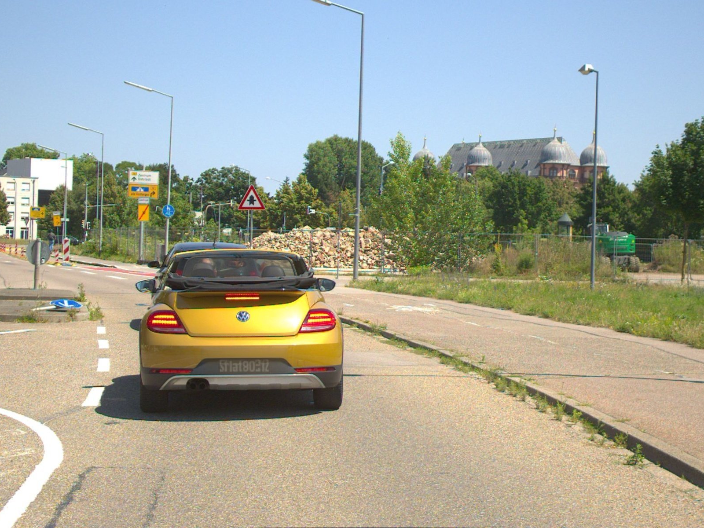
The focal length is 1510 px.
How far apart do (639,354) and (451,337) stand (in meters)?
3.88

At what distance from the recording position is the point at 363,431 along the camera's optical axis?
12.3 metres

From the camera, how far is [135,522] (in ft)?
27.4

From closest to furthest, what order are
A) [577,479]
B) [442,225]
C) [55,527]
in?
[55,527] < [577,479] < [442,225]

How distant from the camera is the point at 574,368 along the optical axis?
704 inches

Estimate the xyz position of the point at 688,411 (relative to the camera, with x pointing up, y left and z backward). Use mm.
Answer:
(-1293, -2979, -13320)

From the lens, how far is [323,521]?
839cm

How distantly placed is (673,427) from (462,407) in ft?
8.16

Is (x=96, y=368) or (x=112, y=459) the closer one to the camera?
(x=112, y=459)

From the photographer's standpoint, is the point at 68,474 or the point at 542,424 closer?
the point at 68,474

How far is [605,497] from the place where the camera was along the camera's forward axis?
9.16 metres

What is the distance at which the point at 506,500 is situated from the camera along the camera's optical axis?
9042 mm

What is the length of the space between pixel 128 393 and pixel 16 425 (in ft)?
8.34

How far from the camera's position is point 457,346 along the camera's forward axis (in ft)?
69.5

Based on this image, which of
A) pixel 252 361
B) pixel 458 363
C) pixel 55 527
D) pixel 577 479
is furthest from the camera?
pixel 458 363

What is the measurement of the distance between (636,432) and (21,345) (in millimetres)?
11049

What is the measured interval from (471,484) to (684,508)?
1452 mm

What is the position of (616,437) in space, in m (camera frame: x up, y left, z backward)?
(-1.36, -2.08, -11.87)

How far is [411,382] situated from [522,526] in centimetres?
804

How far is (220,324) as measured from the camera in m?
12.3

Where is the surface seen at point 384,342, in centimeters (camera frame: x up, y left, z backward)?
(-118, -48, -2257)

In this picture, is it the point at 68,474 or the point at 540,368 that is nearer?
the point at 68,474

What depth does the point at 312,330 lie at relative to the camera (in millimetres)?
13273
